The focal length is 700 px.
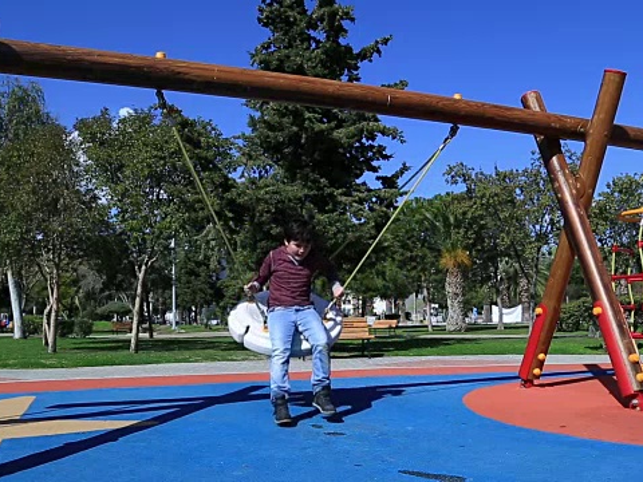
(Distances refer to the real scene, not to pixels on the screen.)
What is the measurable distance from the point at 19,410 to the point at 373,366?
789 centimetres

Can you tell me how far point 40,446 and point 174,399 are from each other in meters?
2.93

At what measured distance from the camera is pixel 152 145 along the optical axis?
20956 mm

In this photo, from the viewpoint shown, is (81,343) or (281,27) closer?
(281,27)

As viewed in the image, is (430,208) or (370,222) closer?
(370,222)

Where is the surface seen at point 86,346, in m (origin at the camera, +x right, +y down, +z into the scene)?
(-9.02, 4.03, 26.64)

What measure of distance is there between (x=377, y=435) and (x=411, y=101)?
354cm

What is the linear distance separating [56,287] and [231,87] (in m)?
17.2

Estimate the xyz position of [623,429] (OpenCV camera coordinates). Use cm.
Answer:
(253, 158, 594)

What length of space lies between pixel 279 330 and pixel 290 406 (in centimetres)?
124

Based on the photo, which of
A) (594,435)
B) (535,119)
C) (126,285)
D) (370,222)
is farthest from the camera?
(126,285)

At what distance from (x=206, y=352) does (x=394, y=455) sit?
15772 mm

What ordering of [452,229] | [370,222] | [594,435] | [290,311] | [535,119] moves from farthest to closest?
[452,229], [370,222], [535,119], [290,311], [594,435]

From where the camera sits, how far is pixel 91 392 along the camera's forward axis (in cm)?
917

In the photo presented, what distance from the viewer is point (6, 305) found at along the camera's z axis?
71837mm

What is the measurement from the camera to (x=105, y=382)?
34.9ft

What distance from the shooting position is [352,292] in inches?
2286

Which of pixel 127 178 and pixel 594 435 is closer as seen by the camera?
pixel 594 435

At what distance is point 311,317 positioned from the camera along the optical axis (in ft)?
22.1

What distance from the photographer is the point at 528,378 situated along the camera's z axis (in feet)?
28.4

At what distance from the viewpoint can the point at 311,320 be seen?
671 centimetres

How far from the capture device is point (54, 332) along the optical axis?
2171 centimetres

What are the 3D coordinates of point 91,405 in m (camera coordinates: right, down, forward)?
(-2.57, 1.83, 7.76)
